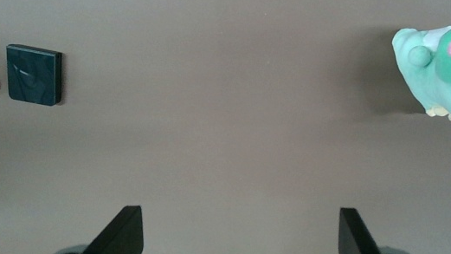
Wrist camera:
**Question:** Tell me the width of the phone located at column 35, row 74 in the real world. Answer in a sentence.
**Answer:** Measured across, the phone located at column 35, row 74 comes to 3.1 inches.

